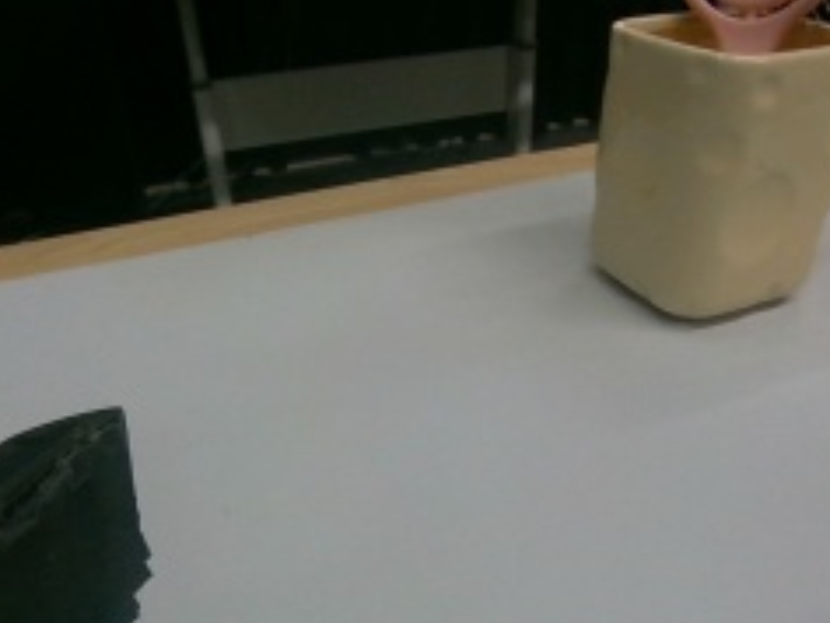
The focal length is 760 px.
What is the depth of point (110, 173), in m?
1.64
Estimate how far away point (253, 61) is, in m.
1.61
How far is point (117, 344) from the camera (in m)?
0.33
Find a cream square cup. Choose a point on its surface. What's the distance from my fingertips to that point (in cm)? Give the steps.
Where the fingertips would meet: pixel (506, 464), depth ≈ 11.4 cm
Cream square cup: pixel (726, 124), depth ≈ 27.9 cm
Ahead = object depth - fingertip depth = 27.9 - 11.4 = 16.5 cm
Right of the fingertips ≈ 9.5 cm
Down from the fingertips ≈ -11.4 cm
Straight-line distance = sqrt(ahead^2 + right^2 + down^2) = sqrt(16.5^2 + 9.5^2 + (-11.4)^2) = 22.2 cm
